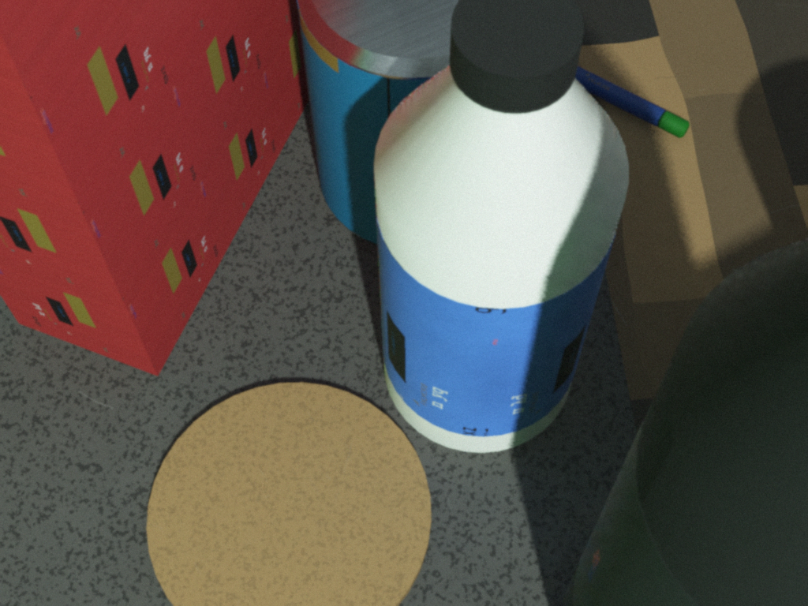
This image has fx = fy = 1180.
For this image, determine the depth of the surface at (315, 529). 39.1 cm
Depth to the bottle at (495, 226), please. 29.0 cm
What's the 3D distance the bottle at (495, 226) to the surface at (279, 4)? 16.4 cm
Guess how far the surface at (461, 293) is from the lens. 30.9 cm
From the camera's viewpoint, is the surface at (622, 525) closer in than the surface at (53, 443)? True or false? true
